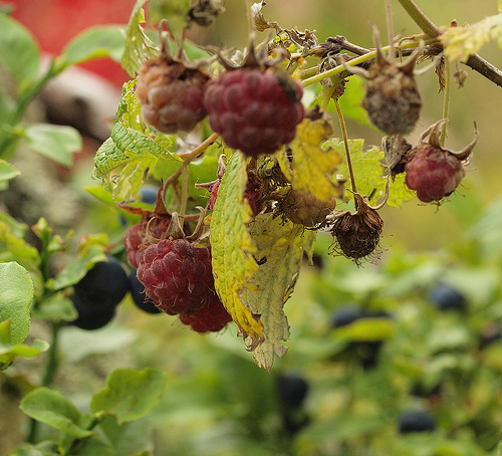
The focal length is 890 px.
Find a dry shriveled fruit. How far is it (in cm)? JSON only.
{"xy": [392, 92], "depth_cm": 12.5}
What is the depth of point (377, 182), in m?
0.17
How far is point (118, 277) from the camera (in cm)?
19.3
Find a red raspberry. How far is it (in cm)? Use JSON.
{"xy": [254, 109], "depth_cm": 12.4}
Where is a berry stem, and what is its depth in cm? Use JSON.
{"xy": [346, 149], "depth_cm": 15.4}
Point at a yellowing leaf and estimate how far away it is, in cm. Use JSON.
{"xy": [234, 249], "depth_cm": 13.5}
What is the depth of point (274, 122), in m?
0.12
